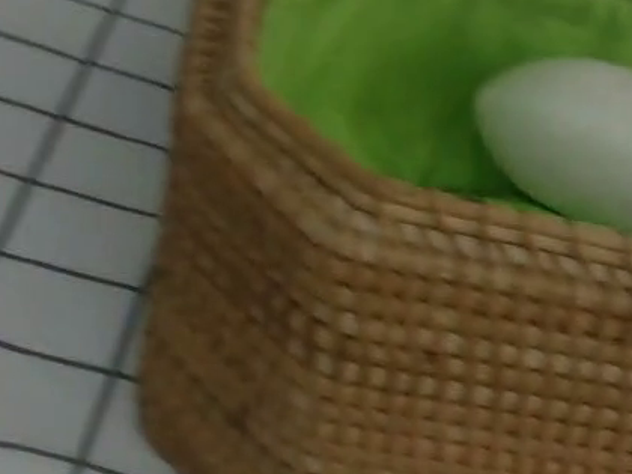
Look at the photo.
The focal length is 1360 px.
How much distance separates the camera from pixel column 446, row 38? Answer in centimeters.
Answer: 46.6
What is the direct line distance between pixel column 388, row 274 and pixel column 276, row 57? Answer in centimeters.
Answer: 11.0
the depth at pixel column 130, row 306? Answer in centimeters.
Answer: 45.6
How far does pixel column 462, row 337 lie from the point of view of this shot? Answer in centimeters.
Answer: 33.6
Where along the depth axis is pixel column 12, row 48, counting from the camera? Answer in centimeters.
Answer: 55.6
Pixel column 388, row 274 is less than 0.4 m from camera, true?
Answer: Yes.
